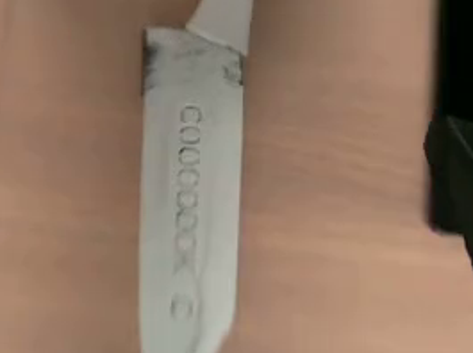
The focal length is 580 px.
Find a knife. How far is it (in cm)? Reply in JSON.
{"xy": [199, 207], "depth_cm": 24.7}
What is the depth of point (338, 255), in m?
0.255
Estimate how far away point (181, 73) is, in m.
0.255
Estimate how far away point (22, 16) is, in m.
0.279
